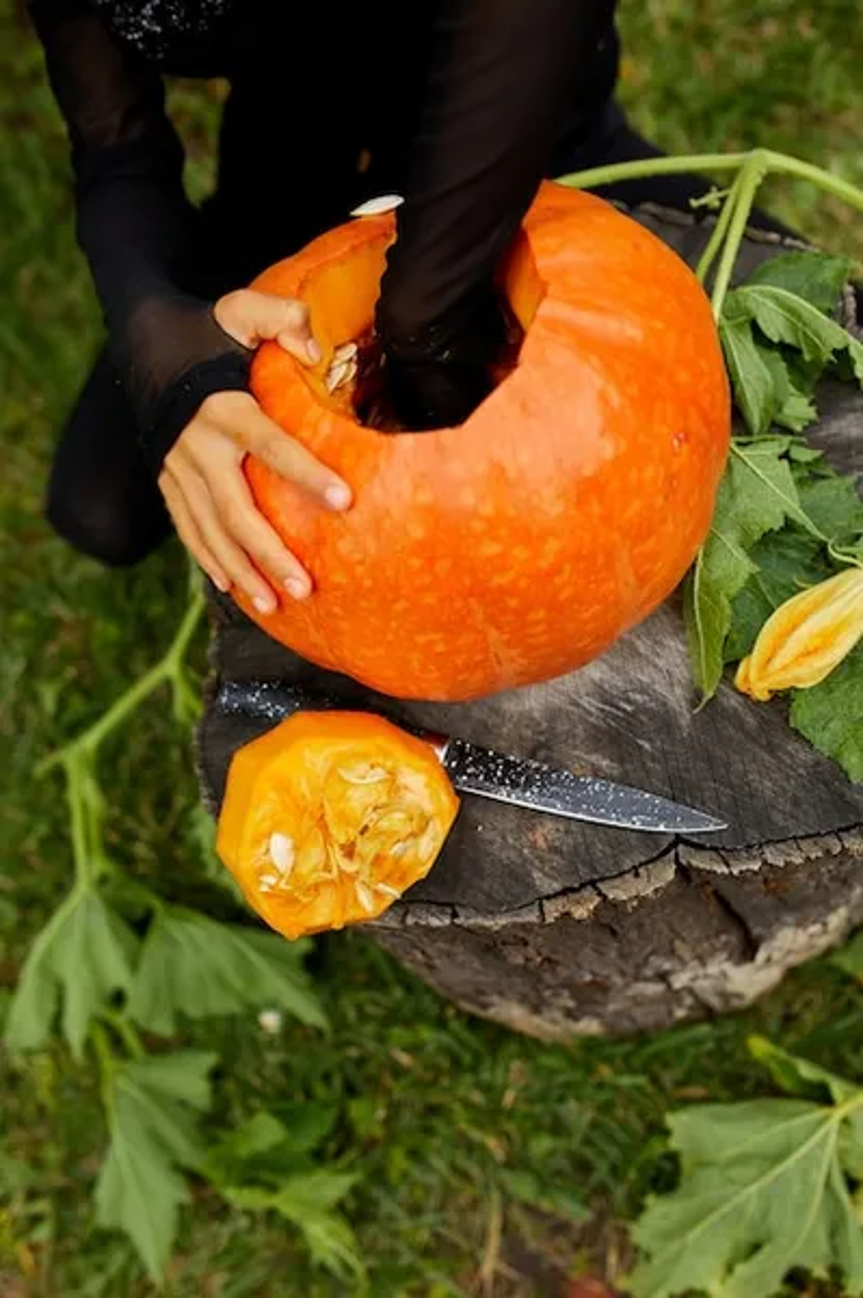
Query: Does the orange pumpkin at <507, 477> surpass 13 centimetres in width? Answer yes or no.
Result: Yes
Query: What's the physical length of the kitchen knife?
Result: A ruler laid along the kitchen knife would read about 29 centimetres.
